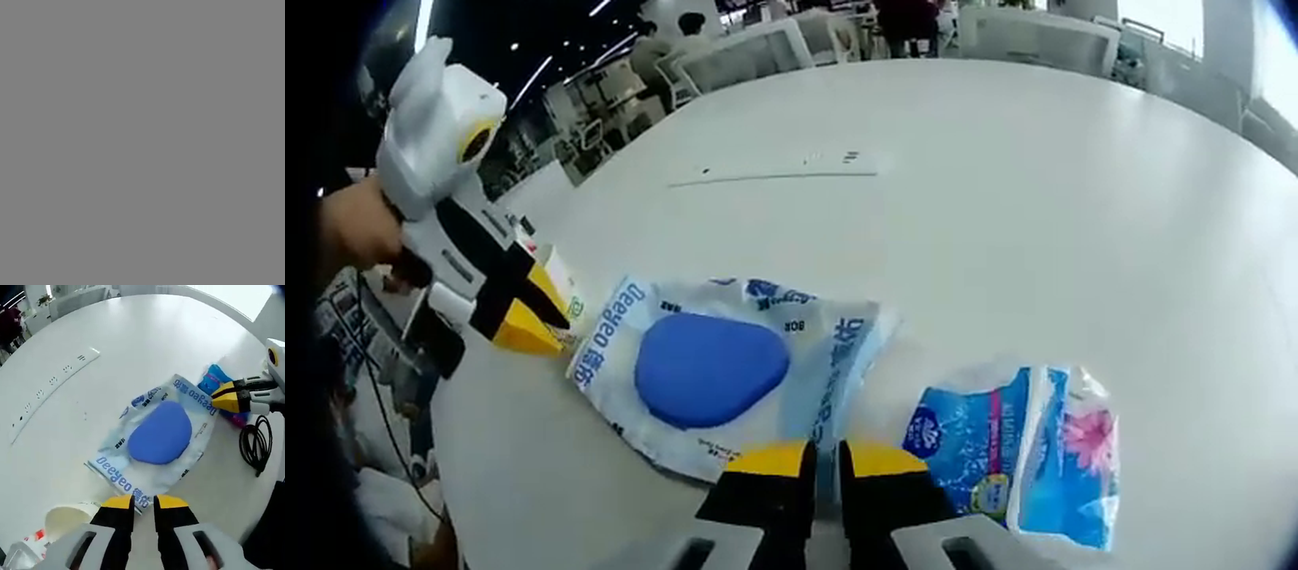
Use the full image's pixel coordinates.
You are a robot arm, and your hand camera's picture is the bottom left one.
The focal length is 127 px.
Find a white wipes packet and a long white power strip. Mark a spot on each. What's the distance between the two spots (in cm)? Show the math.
White wipes packet: at (162, 439), depth ≈ 18.6 cm
Long white power strip: at (49, 389), depth ≈ 21.1 cm
Gap across the image ≈ 27.8 cm
Depth gap = 21.1 - 18.6 = 2.5 cm
Total distance = sqrt(gap across the image^2 + depth gap^2) = sqrt(27.8^2 + 2.5^2) = 27.9 cm
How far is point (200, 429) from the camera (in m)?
0.199
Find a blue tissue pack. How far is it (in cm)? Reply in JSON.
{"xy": [214, 379], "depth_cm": 21.3}
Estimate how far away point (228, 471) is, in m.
0.200
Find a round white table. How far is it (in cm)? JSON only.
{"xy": [144, 338], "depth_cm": 26.4}
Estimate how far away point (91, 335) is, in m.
0.263
